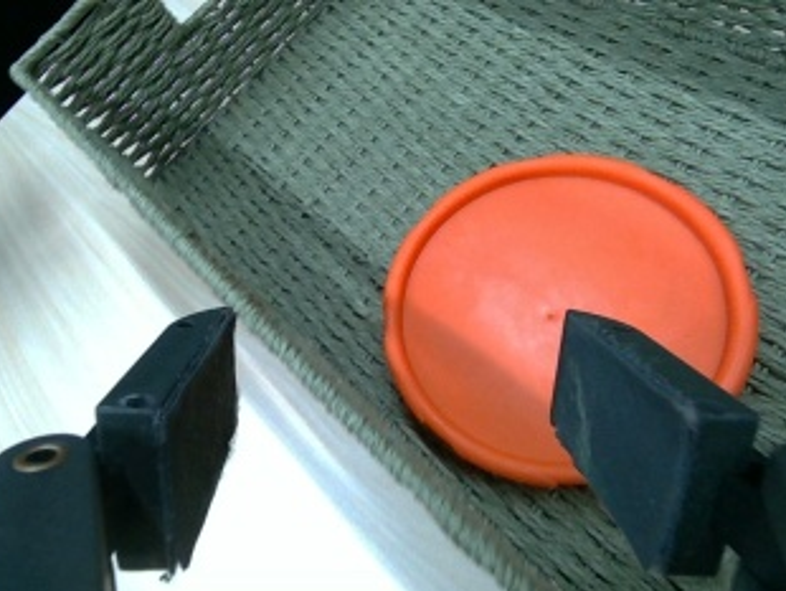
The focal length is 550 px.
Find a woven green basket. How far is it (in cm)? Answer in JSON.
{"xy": [285, 120], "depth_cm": 36.5}
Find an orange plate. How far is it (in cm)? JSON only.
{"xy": [569, 232], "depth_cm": 24.8}
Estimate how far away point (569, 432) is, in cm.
9.7
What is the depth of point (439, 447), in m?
0.251
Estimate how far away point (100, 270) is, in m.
0.386
